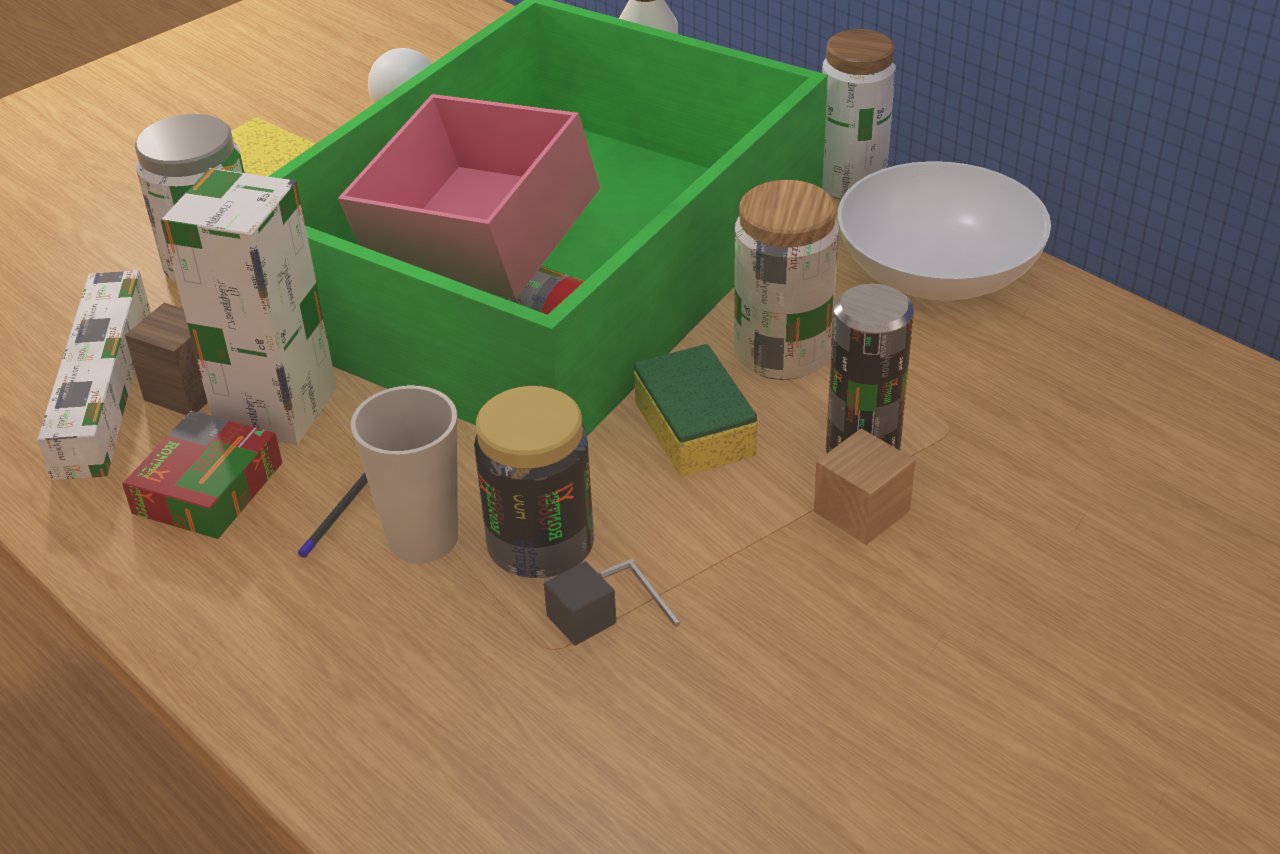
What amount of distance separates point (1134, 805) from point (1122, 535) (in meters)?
0.224

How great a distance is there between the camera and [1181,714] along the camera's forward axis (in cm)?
99.8

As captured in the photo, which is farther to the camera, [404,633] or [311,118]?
[311,118]

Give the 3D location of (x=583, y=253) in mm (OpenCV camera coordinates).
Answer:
(-47, -145, 1380)

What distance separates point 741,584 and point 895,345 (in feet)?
0.618

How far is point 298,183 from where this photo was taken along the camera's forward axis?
4.207 feet

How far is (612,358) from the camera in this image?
1200 millimetres

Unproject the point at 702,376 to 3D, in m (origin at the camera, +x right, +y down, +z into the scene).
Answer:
(0.045, -0.037, 1.194)

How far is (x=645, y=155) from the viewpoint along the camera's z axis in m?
1.495

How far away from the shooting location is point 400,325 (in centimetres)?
120.0

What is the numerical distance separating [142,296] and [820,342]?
0.544m

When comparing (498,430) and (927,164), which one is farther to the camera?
(927,164)

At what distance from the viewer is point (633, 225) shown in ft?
4.624

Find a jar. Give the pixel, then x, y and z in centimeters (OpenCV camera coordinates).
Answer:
(534, 481), at (-6.6, 3.4, 103.4)

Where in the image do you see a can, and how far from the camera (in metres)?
(869, 364), 1.097 metres

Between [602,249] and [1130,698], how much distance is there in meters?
0.592

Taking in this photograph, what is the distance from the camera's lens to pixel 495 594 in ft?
3.573

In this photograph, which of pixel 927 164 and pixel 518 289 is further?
pixel 927 164

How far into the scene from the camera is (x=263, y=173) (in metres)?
1.442
